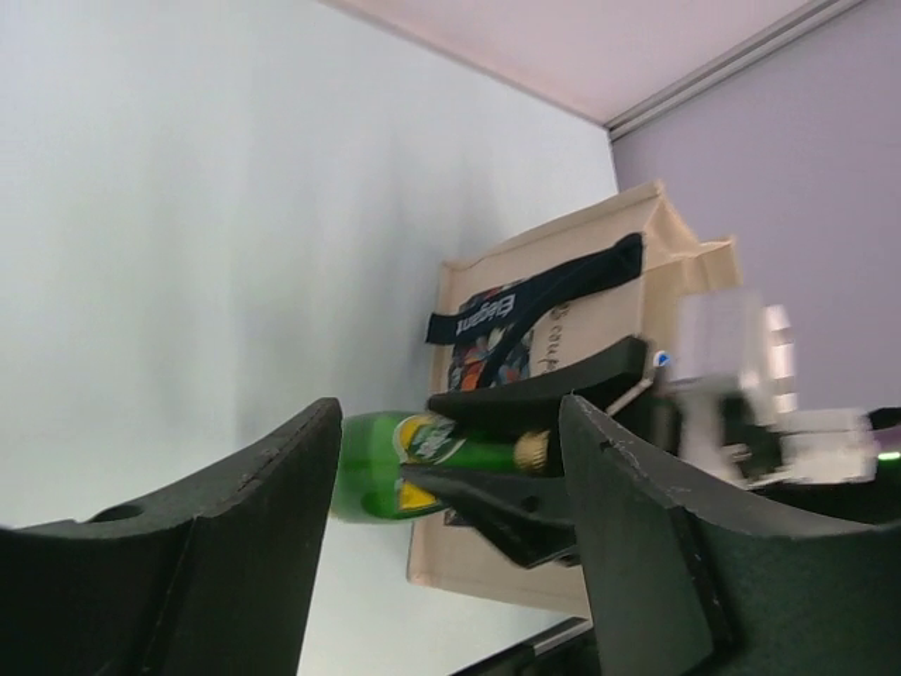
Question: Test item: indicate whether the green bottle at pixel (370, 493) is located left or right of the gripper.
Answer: left

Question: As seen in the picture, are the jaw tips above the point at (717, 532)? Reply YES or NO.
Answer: YES

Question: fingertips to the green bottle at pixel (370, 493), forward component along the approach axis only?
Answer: 46 millimeters

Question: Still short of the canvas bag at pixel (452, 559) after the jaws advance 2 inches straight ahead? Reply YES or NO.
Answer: YES

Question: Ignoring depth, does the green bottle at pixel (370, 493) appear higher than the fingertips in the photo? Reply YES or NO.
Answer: NO

